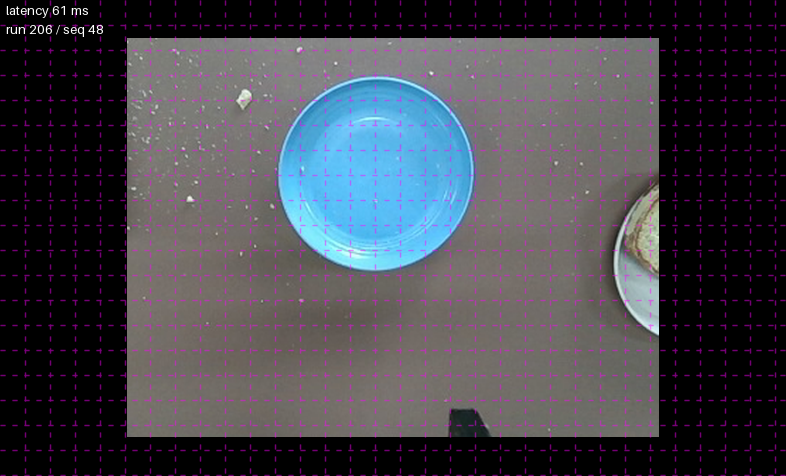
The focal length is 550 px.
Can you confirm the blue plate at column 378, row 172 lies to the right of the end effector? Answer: Yes.
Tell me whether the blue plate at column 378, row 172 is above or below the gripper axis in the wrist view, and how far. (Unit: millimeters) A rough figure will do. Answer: 68 millimetres up.
